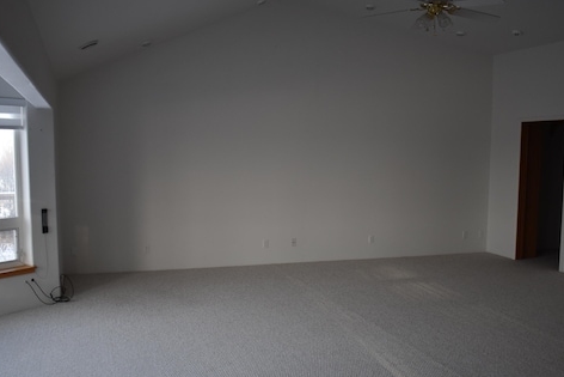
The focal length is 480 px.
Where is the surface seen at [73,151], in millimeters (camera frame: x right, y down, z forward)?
(-2678, -472, 6203)

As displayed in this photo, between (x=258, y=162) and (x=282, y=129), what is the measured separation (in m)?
0.58

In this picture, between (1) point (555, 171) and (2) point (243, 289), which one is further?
(1) point (555, 171)

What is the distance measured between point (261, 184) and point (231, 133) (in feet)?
2.75

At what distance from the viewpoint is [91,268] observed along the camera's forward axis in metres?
6.34

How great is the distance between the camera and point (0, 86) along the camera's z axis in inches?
186

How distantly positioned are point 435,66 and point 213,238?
14.2ft

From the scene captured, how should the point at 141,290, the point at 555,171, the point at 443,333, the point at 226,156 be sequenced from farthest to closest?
the point at 555,171 → the point at 226,156 → the point at 141,290 → the point at 443,333

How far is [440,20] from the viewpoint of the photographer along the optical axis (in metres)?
4.04

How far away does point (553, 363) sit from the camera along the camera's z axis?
3671 millimetres

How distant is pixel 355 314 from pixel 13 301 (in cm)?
345

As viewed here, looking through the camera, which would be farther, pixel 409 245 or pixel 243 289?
pixel 409 245

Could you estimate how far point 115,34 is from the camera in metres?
4.94

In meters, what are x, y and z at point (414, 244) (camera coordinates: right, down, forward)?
(2.09, 0.90, 7.71)

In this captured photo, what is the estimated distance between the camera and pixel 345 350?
3.90 meters

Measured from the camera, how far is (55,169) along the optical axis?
17.3ft

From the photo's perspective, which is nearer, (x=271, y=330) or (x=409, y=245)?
(x=271, y=330)

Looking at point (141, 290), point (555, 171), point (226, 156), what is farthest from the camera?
point (555, 171)

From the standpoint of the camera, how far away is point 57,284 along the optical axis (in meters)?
5.20

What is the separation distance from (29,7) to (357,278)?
15.3 feet

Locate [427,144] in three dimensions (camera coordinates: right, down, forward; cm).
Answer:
(227, -68, 768)

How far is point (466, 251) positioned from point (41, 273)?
6302mm

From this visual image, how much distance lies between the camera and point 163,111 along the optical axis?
6.54 meters
